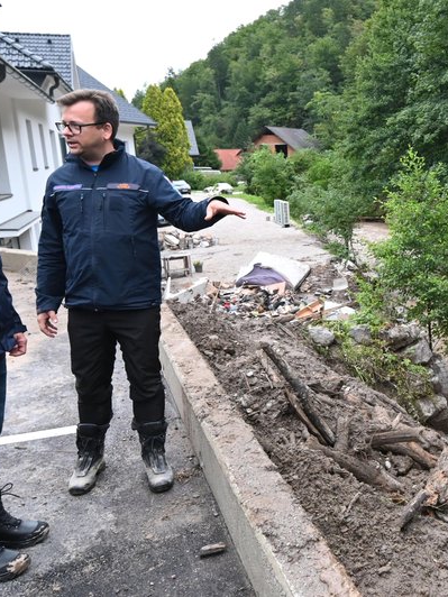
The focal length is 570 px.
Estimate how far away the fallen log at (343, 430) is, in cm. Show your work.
Edge pixels: (345, 413), (341, 451)
Actual size ~ 23.7 cm
Size in the image = sqrt((345 - 341)**2 + (451 - 413)**2) = 38 px
Distance = focal length * actual size / size in the image = 570 * 23.7 / 38 = 355.5 cm
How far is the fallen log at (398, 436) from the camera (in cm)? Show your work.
Edge pixels: (368, 440), (420, 433)
Actual size ~ 34.4 cm
Size in the image = sqrt((420 - 368)**2 + (440 - 433)**2) = 52 px
Distance = focal length * actual size / size in the image = 570 * 34.4 / 52 = 377.1 cm
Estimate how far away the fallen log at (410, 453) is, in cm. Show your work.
Edge pixels: (383, 444), (434, 467)
Actual size ~ 36.1 cm
Size in the image = sqrt((434 - 383)**2 + (467 - 444)**2) = 56 px
Distance = focal length * actual size / size in the image = 570 * 36.1 / 56 = 367.4 cm
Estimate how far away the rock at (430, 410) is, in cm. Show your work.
Edge pixels: (416, 413), (447, 401)
Actual size ~ 34.0 cm
Size in the image = sqrt((447 - 416)**2 + (413 - 401)**2) = 33 px
Distance = focal length * actual size / size in the image = 570 * 34.0 / 33 = 587.3 cm
